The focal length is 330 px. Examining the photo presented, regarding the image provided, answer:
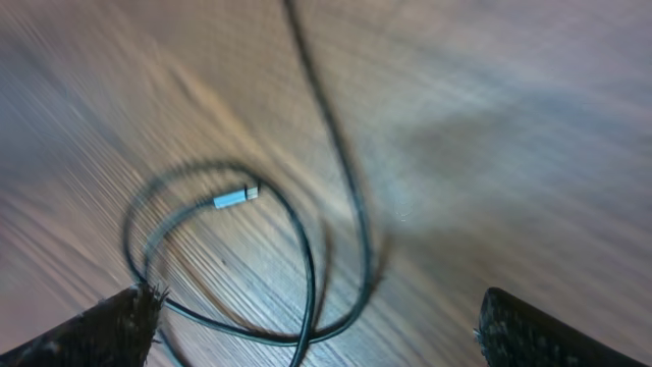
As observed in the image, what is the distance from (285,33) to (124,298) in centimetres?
15.6

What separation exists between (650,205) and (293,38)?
0.182 metres

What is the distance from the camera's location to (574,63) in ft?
0.462

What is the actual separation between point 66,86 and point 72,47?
2.9 centimetres

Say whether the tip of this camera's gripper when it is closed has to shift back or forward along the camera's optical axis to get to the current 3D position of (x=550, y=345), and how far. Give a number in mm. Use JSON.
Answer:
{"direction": "back", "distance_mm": 27}

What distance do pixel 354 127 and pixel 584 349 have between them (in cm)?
13.2

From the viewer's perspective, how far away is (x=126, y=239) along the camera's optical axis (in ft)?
0.769

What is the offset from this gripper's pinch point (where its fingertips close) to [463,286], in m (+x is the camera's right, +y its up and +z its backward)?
(0.068, -0.016, -0.065)

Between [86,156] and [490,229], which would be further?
[86,156]

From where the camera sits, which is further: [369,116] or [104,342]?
[369,116]

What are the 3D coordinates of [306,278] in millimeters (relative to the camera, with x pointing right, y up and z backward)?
(-10, -55, -188)

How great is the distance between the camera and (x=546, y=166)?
0.479ft

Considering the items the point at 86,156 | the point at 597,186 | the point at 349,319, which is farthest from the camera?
the point at 86,156

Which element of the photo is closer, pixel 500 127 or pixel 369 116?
pixel 500 127

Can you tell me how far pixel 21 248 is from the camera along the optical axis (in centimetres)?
27.6

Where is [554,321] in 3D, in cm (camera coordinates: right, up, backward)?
(5.0, -3.0, -7.1)

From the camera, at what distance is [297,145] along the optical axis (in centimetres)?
18.6

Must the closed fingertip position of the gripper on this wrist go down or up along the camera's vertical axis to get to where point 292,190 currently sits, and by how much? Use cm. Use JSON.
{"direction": "up", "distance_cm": 3.0}

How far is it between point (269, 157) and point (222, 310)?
10.3cm

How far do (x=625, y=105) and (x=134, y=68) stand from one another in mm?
272

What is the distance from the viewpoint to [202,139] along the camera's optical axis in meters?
0.208

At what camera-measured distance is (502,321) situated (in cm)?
8.5

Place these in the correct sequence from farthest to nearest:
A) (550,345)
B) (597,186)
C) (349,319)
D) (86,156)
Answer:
(86,156) → (349,319) → (597,186) → (550,345)

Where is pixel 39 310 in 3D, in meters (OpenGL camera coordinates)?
(-0.236, -0.107, -0.273)

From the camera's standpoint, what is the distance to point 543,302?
0.149 m

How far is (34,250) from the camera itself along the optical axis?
0.271 metres

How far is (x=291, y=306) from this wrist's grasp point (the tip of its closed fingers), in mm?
106
